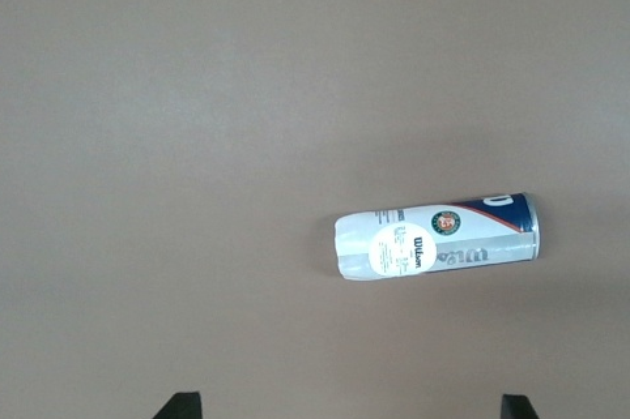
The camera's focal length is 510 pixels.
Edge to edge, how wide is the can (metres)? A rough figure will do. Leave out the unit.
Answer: 0.07
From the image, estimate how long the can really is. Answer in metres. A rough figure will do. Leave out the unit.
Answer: 0.21
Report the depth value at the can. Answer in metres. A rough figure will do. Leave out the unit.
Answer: 0.53
